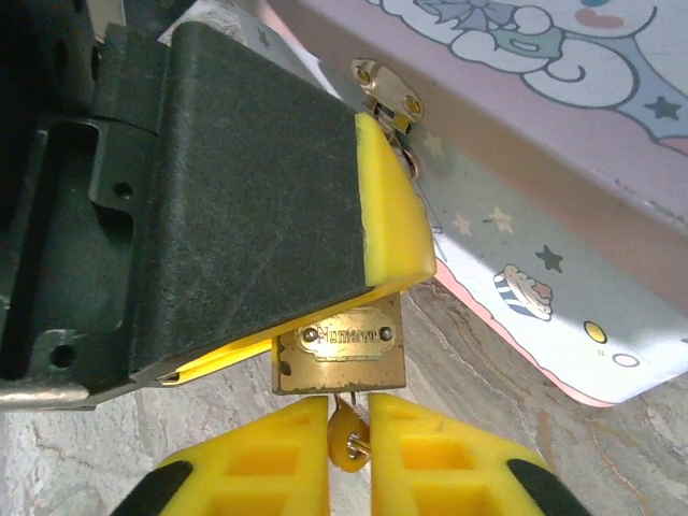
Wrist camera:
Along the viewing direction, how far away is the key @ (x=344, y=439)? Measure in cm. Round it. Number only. 9
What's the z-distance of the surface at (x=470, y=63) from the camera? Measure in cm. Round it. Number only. 9
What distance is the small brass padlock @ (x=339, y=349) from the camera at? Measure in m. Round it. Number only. 0.09
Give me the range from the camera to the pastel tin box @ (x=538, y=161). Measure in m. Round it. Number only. 0.08
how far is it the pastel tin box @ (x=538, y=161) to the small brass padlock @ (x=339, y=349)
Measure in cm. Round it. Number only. 5
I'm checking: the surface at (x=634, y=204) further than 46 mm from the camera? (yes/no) yes
